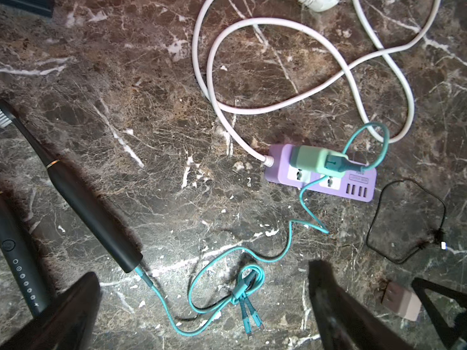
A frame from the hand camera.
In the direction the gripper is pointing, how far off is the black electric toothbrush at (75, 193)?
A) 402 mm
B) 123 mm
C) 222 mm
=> B
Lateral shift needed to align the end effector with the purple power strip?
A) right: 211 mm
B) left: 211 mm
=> A
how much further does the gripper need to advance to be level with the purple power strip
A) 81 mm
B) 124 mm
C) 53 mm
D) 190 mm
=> D
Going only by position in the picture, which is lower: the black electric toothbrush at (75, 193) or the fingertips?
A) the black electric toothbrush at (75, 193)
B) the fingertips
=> B
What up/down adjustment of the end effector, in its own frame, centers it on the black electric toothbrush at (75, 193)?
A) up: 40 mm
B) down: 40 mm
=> B
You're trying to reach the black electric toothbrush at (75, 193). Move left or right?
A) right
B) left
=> B
